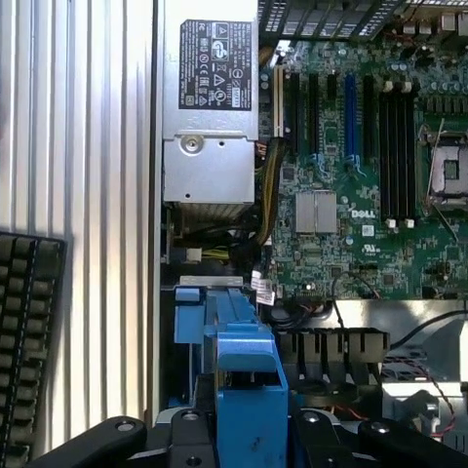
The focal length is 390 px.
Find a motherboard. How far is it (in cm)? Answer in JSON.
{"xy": [401, 187], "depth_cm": 41.0}
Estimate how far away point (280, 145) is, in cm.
33.2
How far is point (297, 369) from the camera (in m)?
0.327
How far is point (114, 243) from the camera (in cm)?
41.9
